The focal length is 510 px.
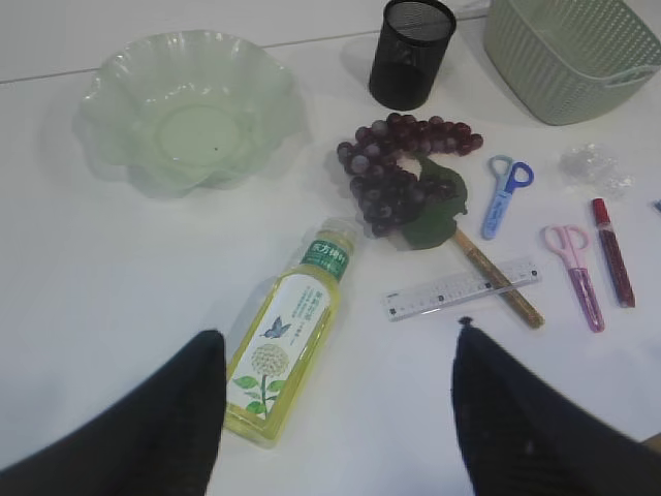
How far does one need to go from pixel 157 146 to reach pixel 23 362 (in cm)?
24.9

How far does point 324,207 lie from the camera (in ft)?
1.793

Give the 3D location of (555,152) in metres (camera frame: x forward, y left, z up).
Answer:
(0.625, -0.274, 0.096)

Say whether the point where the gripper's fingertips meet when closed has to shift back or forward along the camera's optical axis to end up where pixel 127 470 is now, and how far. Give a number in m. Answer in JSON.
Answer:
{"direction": "back", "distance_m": 0.054}

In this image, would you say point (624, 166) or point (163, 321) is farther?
point (624, 166)

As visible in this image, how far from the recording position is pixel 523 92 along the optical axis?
0.655 metres

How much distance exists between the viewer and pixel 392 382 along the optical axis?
1.503 ft

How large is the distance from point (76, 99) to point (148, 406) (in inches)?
23.30

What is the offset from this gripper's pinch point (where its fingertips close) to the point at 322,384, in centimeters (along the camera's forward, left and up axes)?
(33.0, 0.9, -10.4)

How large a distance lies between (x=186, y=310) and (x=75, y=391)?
10.8cm

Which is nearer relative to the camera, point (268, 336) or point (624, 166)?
point (268, 336)

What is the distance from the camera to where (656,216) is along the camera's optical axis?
0.589 metres

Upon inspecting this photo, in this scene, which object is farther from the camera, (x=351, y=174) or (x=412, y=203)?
(x=351, y=174)

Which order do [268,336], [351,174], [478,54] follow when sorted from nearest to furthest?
[268,336], [351,174], [478,54]

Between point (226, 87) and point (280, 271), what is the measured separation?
243mm

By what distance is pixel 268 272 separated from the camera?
499mm

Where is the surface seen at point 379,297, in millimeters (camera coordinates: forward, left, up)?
(499, -48, -65)

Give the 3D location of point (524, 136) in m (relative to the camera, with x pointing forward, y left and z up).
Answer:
(0.634, -0.240, 0.117)

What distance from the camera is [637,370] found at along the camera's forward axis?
0.488 meters

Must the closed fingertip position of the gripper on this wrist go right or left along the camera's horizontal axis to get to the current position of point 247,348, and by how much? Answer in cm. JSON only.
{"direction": "left", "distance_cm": 6.8}

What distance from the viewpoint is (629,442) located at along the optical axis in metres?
0.075

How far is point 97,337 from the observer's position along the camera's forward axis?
45.0 cm

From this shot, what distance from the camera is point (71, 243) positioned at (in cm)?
49.3

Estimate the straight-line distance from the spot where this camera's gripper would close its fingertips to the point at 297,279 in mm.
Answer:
313

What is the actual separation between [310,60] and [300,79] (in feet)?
0.125

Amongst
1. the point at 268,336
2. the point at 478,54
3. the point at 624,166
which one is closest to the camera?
the point at 268,336

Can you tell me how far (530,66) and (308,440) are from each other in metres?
0.497
